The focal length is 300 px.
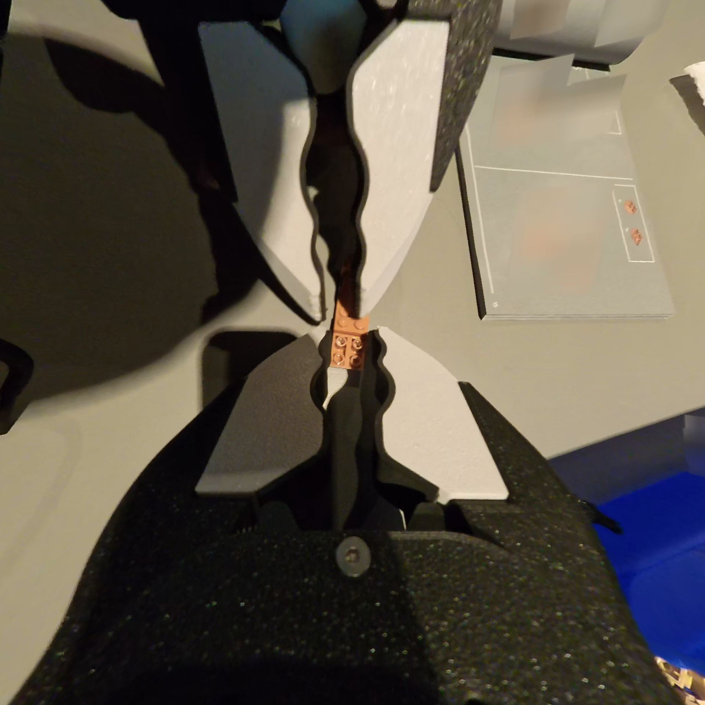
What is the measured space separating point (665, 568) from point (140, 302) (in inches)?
8.77

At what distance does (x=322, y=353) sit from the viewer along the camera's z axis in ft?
0.362

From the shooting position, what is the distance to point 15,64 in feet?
0.493

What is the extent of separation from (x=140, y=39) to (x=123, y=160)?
0.257 ft

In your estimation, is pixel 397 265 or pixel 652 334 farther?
pixel 652 334

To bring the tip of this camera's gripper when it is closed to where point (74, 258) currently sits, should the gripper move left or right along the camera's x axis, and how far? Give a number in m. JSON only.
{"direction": "left", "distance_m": 0.128}

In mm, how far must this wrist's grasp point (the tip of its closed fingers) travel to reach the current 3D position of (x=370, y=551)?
103

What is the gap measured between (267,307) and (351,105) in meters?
0.089

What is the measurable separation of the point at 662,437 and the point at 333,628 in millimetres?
216

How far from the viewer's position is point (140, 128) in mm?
154

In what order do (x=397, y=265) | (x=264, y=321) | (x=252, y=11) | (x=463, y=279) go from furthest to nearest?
(x=463, y=279), (x=264, y=321), (x=397, y=265), (x=252, y=11)

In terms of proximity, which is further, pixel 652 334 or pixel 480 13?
pixel 652 334

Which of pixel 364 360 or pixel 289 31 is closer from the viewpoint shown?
pixel 289 31

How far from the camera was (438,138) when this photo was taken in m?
0.093

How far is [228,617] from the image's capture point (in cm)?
4.3

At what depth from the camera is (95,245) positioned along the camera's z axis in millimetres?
140

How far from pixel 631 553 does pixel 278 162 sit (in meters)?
0.179

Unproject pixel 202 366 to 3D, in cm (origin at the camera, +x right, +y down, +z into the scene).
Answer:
(-6.9, 0.6, 13.7)

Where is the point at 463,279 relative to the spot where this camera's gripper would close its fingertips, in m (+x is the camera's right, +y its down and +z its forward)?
(0.063, -0.031, 0.023)

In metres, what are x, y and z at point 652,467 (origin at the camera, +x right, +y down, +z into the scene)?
(0.164, 0.063, 0.161)

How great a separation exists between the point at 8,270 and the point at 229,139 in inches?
5.00

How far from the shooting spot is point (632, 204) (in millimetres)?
193

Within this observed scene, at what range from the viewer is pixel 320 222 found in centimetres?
16.0

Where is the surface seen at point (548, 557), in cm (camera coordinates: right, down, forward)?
(3.6, 3.7, 5.4)

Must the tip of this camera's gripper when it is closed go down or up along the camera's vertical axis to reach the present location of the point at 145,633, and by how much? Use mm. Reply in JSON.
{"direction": "down", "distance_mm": 49}

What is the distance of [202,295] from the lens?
143 millimetres

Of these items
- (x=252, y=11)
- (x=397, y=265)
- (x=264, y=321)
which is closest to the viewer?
(x=252, y=11)
